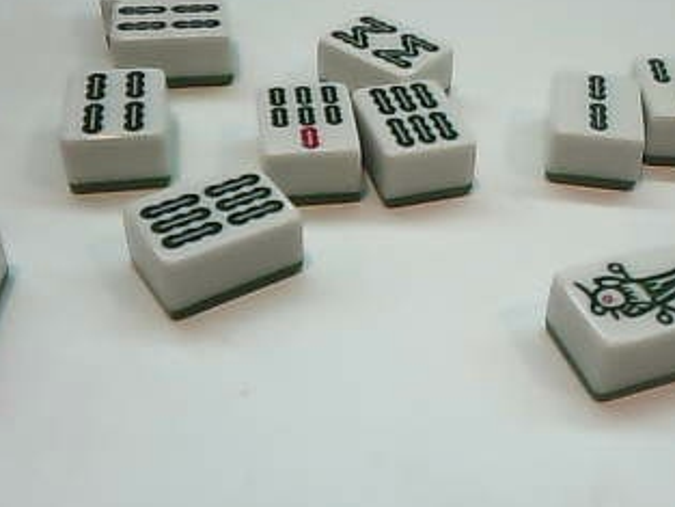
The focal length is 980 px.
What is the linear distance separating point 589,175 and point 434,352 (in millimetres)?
100

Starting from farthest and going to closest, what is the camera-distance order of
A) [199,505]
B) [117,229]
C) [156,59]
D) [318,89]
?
[156,59] → [318,89] → [117,229] → [199,505]

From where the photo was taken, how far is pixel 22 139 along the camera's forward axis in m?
0.36

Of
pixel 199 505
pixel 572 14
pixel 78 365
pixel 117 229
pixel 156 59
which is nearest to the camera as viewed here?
pixel 199 505

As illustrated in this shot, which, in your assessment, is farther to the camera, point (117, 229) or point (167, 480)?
point (117, 229)

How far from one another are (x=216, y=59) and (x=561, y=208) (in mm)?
147

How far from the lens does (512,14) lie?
1.441ft

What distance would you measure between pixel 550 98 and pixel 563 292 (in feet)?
0.34

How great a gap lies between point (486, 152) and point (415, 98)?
35mm

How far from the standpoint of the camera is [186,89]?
389mm

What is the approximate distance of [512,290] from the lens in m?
0.30

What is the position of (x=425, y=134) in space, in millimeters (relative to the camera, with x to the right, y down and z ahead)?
(29, -40, 325)

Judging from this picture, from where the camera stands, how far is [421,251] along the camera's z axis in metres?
0.32

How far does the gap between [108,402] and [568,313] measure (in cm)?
12.6

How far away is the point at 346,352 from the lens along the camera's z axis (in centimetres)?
28.2

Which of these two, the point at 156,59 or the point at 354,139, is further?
the point at 156,59

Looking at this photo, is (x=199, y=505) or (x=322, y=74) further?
(x=322, y=74)

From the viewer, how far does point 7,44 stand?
414mm

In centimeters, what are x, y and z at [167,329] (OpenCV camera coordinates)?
(-4.8, 2.1, 29.0)

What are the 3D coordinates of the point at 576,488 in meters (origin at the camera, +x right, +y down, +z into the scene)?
(0.060, 0.059, 0.246)

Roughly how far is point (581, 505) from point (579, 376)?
42 mm

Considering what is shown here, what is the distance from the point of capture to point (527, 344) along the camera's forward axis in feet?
0.93

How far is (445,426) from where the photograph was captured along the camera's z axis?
26.1 centimetres
